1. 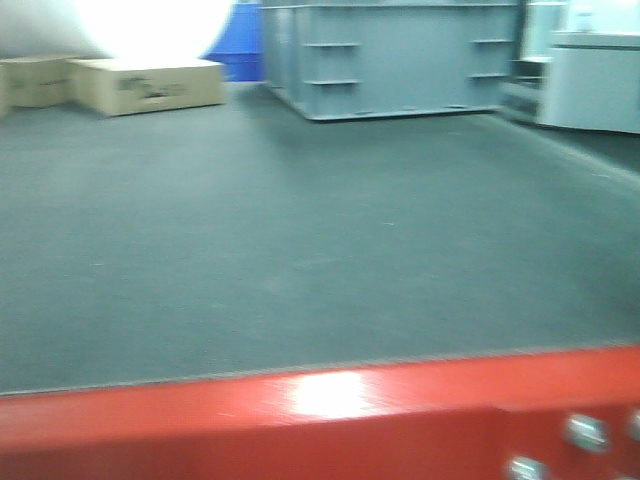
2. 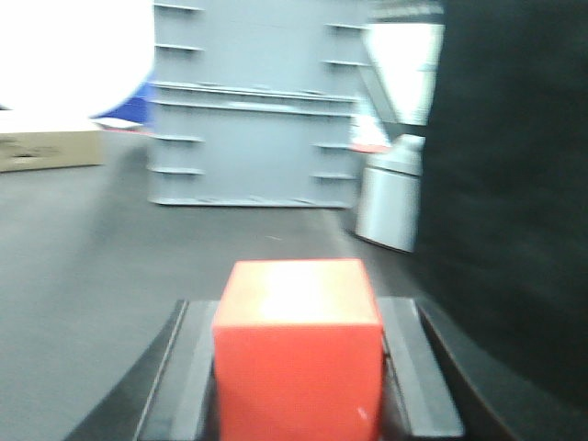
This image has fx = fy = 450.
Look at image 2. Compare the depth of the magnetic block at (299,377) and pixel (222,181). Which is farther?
pixel (222,181)
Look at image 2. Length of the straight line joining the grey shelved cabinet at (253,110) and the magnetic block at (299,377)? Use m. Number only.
0.821
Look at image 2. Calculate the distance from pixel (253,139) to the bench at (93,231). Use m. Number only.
0.337
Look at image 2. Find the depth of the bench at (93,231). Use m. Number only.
0.783
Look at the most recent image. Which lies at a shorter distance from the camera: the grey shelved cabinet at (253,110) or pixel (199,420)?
pixel (199,420)
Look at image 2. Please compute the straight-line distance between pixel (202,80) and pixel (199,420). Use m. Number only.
0.826
